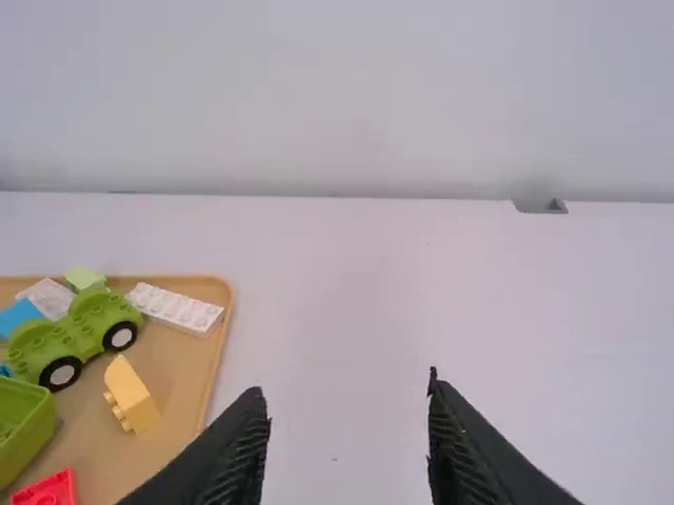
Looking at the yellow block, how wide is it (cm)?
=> around 2.8 cm
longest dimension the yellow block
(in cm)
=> around 5.5 cm
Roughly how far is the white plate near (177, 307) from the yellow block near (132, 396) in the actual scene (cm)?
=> around 10.7 cm
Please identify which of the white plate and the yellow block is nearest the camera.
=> the yellow block
